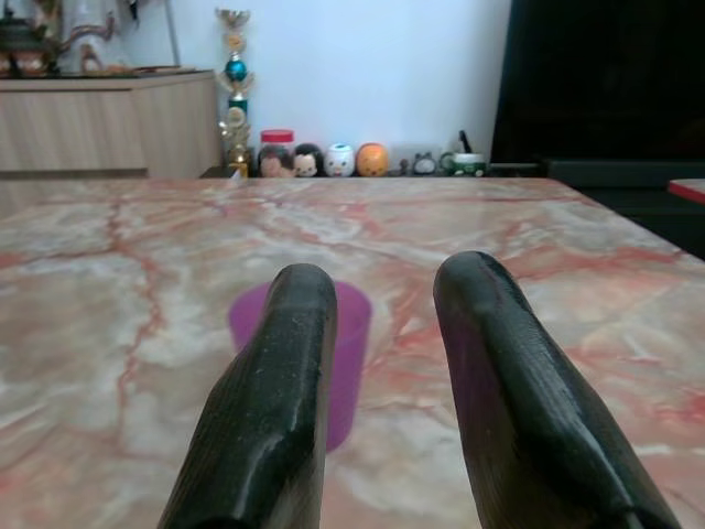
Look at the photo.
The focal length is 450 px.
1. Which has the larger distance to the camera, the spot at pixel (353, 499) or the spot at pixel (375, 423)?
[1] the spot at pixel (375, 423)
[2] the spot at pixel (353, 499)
1
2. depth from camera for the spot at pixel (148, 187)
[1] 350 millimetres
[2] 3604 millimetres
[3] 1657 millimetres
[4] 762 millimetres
4
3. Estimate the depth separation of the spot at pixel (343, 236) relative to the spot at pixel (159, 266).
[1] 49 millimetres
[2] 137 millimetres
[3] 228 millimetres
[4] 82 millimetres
4
